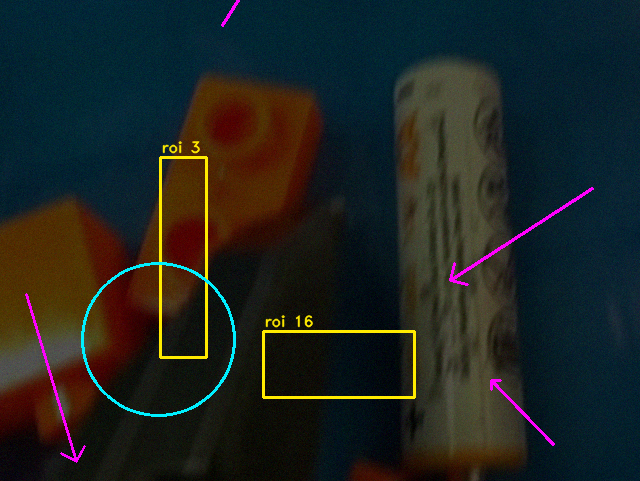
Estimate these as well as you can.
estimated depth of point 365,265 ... 118 millimeters
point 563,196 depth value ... 116 millimeters
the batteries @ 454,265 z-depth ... 104 millimeters
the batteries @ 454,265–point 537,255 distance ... 17 millimeters
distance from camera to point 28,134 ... 130 millimeters
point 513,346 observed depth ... 104 millimeters
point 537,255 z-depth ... 114 millimeters
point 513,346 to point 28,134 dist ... 78 millimeters
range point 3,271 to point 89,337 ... 14 millimeters
